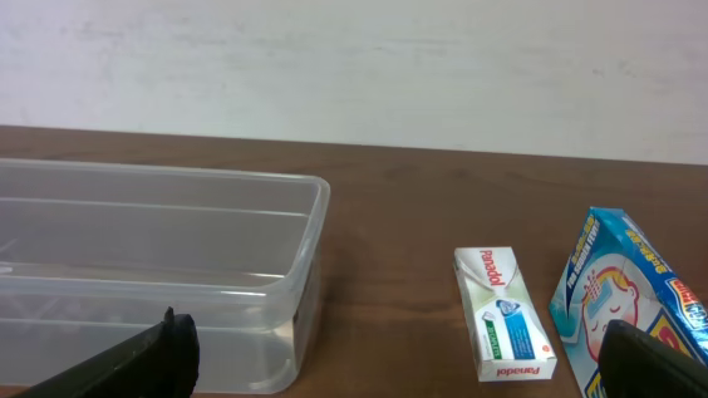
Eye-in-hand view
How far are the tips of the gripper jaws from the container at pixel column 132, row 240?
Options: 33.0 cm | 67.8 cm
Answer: 33.0 cm
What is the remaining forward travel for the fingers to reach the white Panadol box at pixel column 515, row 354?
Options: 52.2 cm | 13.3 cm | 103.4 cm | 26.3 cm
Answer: 13.3 cm
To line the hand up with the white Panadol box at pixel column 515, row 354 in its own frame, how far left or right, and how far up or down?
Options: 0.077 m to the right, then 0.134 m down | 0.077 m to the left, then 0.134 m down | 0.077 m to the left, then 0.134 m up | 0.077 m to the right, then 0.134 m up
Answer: 0.077 m to the right, then 0.134 m down
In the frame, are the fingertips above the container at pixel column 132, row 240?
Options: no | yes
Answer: no
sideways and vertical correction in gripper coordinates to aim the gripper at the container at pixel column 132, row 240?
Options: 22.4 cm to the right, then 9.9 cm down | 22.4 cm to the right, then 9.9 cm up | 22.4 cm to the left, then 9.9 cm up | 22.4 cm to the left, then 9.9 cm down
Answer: 22.4 cm to the left, then 9.9 cm down
